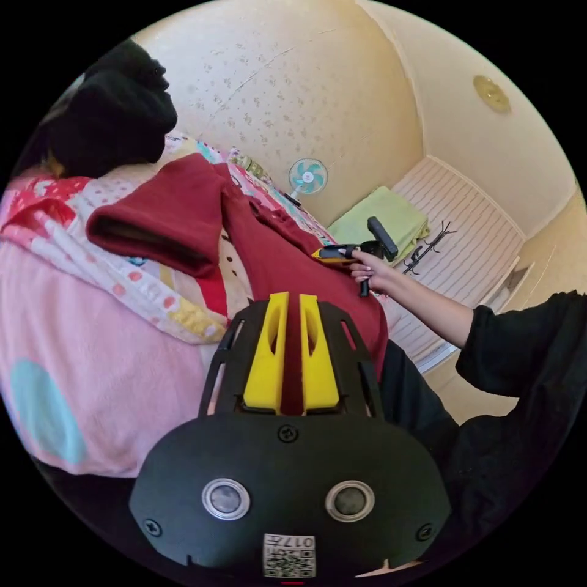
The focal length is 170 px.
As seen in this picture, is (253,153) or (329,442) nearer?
(329,442)

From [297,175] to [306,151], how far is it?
0.408 m

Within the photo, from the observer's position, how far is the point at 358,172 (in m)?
2.178

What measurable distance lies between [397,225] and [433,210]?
3.199 feet

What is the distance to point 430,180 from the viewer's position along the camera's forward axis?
7.402ft

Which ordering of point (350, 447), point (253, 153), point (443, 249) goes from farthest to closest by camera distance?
point (443, 249)
point (253, 153)
point (350, 447)

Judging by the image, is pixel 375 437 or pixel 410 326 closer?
pixel 375 437

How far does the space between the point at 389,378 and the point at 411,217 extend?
290.8 centimetres

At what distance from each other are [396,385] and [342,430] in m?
0.549

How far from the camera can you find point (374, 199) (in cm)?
257.5

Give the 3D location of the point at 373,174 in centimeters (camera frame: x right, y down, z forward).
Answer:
(131.0, -213.6, 230.6)

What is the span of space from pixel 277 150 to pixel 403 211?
220.4 cm

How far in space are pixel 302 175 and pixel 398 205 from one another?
1.849 m

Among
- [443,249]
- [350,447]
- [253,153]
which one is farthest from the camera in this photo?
[443,249]

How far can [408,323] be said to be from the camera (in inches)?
109.91

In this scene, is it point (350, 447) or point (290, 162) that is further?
point (290, 162)

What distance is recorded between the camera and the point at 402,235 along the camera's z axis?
234.7 cm

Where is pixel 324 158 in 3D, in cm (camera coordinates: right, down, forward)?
(35.9, -185.9, 179.3)

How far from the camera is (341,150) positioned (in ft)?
5.763

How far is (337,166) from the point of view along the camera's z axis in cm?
196.0

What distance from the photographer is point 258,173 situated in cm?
143.7

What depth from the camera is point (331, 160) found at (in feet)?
6.086

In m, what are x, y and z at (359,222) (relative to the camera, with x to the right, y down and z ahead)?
(1.063, -1.320, 2.669)
